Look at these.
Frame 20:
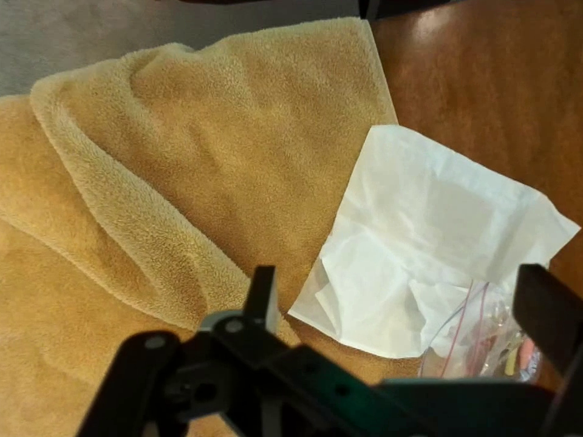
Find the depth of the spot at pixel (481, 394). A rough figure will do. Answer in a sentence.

I'd say 9 cm.

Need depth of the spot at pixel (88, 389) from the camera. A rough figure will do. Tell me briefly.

Roughly 46 cm from the viewpoint.

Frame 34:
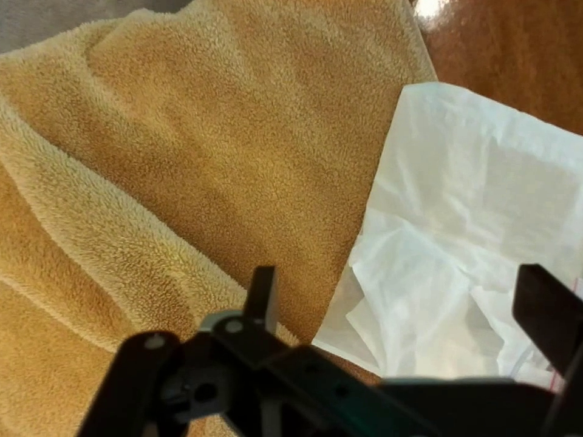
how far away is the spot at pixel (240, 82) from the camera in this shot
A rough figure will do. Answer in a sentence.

The depth is 31 cm.

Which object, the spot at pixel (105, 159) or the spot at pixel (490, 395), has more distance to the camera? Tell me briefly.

the spot at pixel (105, 159)

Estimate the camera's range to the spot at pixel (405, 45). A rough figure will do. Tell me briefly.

Estimated at 29 cm.

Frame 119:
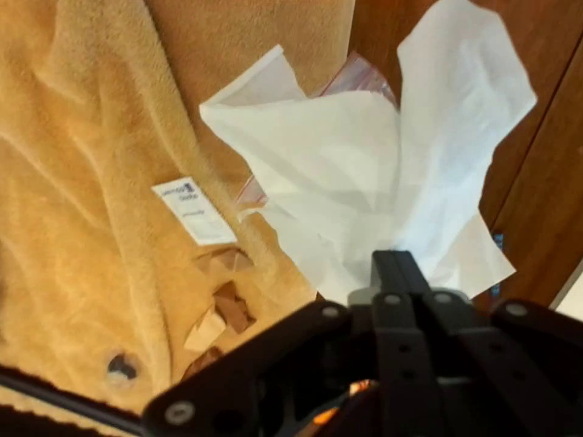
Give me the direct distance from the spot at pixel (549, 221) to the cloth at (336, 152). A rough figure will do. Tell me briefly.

Roughly 32 cm in a straight line.

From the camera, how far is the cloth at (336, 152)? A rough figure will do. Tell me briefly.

Roughly 17 cm.

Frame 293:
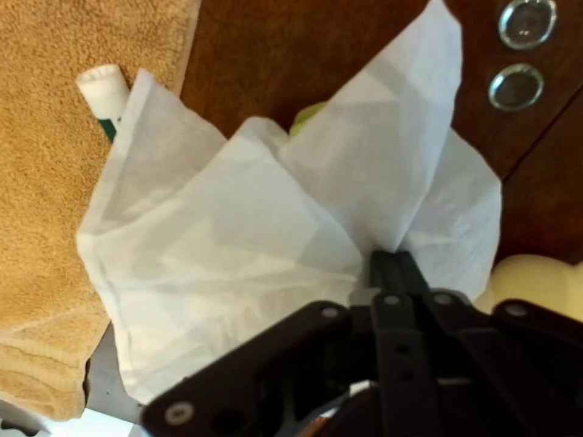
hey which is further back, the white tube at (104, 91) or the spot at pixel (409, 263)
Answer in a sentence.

The white tube at (104, 91) is the farther one.

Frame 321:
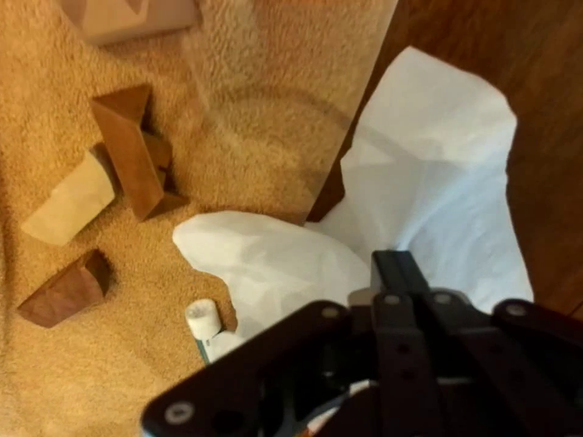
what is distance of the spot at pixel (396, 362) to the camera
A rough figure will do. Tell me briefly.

9 cm from the camera.

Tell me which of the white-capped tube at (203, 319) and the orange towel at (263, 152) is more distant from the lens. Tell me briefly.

The white-capped tube, by depth.

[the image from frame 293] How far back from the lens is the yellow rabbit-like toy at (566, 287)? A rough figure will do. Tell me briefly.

20 cm or so.

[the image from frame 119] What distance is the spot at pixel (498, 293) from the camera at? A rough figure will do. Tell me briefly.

45 cm, roughly.

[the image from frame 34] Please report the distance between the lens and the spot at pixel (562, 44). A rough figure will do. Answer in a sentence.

It's roughly 28 cm from the lens.

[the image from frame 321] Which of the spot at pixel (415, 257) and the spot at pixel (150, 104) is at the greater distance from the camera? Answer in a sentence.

The spot at pixel (150, 104), it's more distant.

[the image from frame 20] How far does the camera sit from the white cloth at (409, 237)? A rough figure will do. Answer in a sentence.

It's roughly 39 cm from the lens.

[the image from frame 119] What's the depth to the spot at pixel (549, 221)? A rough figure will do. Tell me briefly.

Roughly 40 cm from the viewpoint.

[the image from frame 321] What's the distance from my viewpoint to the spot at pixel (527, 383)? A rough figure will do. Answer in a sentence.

It's roughly 8 cm from the lens.

